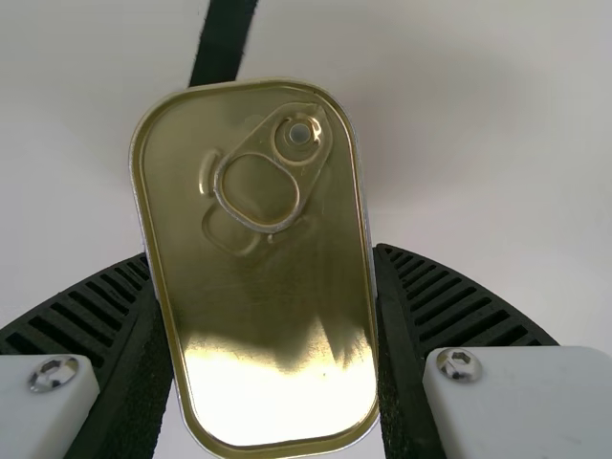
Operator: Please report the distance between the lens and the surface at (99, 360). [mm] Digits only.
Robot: 73
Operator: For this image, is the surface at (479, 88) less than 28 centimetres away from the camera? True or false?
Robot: True.
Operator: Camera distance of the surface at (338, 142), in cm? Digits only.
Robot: 9.1
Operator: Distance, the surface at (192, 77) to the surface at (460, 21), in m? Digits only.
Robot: 0.118
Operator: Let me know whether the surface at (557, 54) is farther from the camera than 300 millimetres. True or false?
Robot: False.
